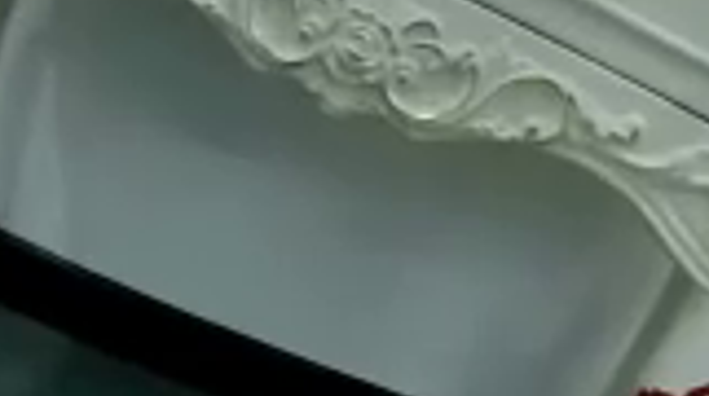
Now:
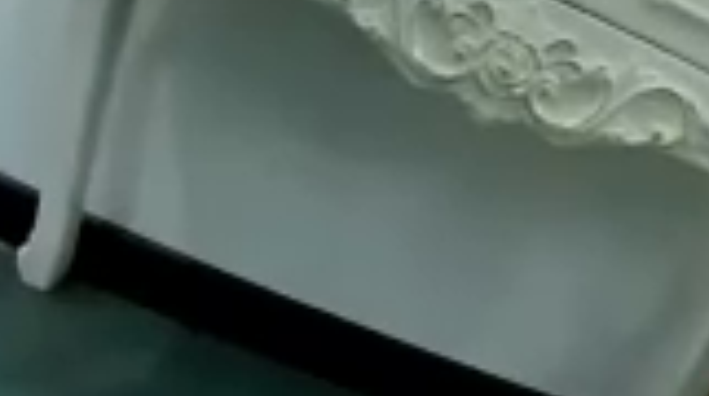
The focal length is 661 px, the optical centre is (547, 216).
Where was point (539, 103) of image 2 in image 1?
[395, 91]
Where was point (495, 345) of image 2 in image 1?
[398, 361]
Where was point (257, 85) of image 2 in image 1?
[145, 81]
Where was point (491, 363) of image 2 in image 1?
[394, 380]
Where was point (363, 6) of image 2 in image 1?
out of view
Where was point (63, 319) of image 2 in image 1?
out of view
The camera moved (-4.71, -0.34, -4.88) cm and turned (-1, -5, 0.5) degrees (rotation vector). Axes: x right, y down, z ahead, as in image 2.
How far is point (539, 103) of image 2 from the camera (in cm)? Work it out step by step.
Same point in image 1: (395, 91)
Lens distortion: small
With the camera's turn undone = (395, 91) rotated by (1, 5, -0.5) degrees = (453, 82)
Disparity in x = 453 - 539 = -86 px
Pixels from centre = 453 - 547 = -94 px
Depth = (focal length × move right - pixels from centre × move ahead) / disparity = (661 × (-4.71) - (-94) × (-4.88)) / (-86) = (-3113.31 - 458.72) / (-86) = -3572.03 / (-86) = 41.5 cm
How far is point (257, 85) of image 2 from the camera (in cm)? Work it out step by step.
Same point in image 1: (145, 81)
Lens distortion: too large to triangulate
Depth ≈ 80.6 cm
